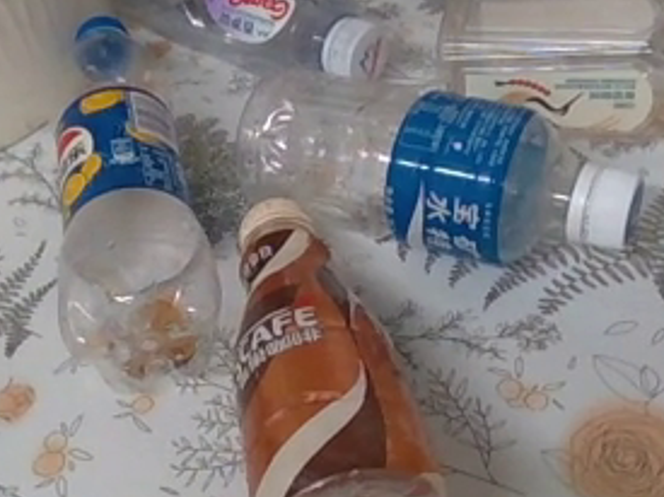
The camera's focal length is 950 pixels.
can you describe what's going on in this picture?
several plastic drink bottles are lying around on a pale surface printed with flowers and fern leaves. there's a brown coffee bottle at the front, a clear one with a blue and yellow label on the left, and a clear one with a blue label and white cap on the right. more clear plastic items are partly visible along the top.
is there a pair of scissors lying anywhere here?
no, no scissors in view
What is the distance between the camera and the blue-labelled bottle located at [455, 172]?
14.0 in
What's the depth to the point located at [660, 63]?
15.9 in
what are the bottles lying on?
a white surface with a floral pattern
